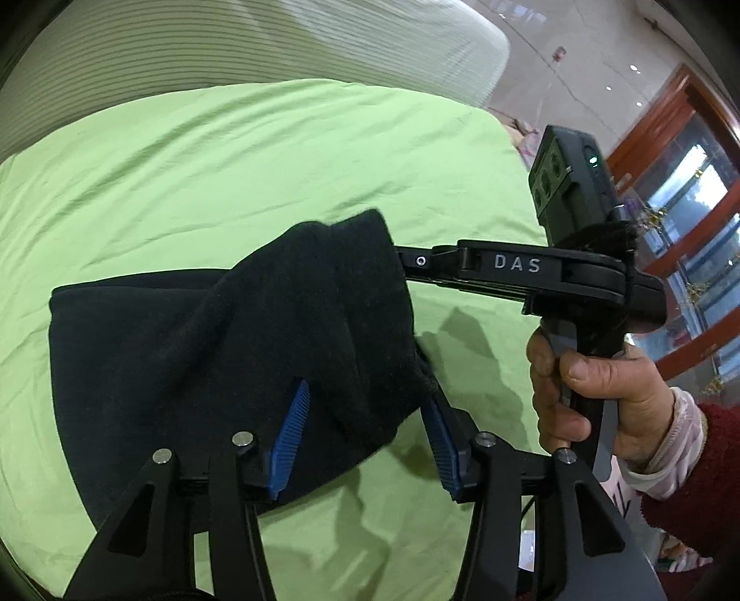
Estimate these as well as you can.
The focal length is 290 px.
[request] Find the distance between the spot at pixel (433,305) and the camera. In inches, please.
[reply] 11.3 in
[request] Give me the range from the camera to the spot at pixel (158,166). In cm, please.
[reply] 23.6 cm
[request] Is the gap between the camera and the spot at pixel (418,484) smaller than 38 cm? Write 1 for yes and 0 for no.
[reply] 1
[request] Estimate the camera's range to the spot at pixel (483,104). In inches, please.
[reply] 25.4 in
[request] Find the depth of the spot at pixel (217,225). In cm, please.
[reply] 23.3 cm
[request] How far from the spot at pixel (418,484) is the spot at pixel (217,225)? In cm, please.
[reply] 28.4 cm
